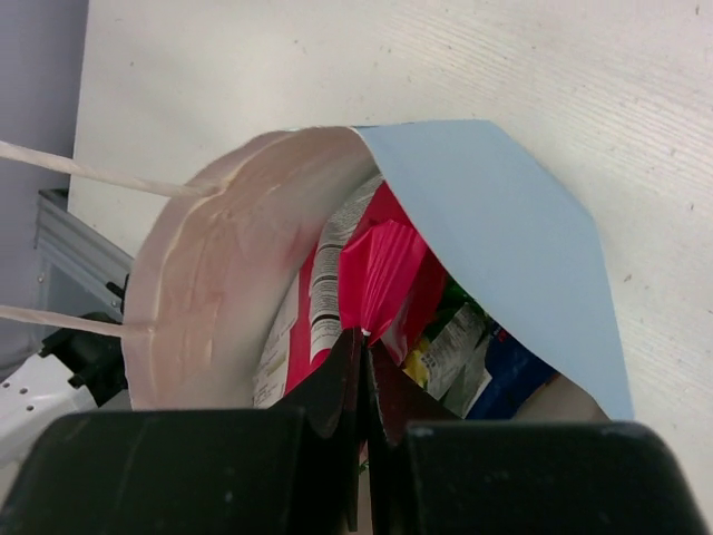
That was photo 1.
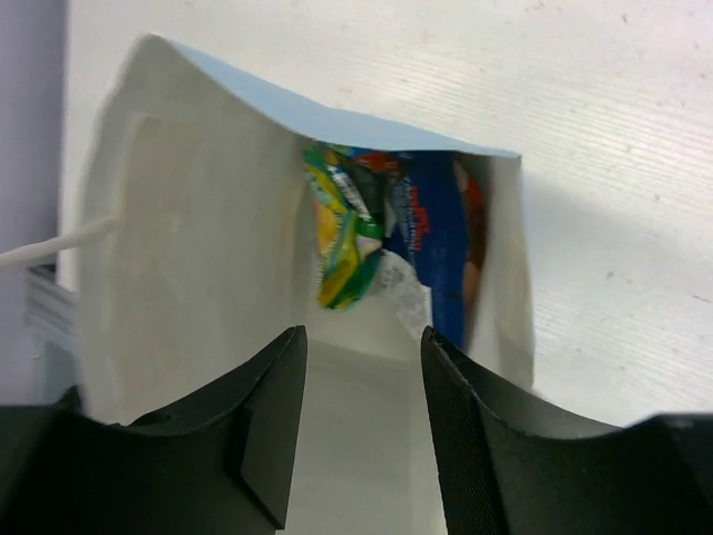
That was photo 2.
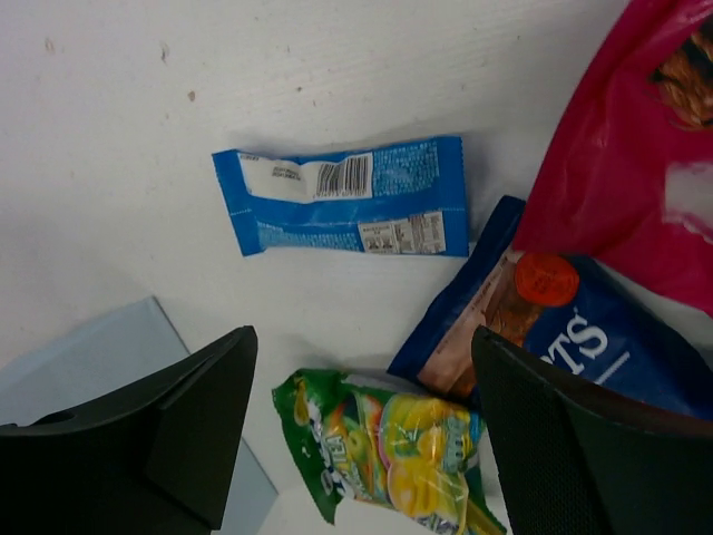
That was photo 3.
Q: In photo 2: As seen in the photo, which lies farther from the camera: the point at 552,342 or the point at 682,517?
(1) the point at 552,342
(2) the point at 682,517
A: 1
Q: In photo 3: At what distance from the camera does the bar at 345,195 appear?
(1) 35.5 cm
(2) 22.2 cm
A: 2
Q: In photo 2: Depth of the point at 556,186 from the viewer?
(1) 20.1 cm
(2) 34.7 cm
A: 2
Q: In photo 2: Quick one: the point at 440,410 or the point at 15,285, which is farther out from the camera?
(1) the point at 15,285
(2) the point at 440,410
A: 1
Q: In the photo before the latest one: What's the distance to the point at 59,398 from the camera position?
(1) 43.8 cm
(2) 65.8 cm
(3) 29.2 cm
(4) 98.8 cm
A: 2
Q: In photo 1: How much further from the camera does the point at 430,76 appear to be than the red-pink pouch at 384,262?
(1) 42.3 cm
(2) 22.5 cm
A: 2
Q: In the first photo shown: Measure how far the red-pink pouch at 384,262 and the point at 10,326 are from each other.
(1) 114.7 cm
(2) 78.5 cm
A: 2
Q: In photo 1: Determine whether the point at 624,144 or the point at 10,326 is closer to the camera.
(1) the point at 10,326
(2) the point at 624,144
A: 2
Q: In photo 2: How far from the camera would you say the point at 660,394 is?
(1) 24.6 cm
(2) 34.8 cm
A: 2
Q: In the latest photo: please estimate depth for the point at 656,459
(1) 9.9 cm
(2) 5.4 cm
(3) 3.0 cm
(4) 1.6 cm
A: 2
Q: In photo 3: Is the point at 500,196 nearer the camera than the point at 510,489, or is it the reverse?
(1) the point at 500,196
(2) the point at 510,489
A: 2
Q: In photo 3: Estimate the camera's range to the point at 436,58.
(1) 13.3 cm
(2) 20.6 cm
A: 2
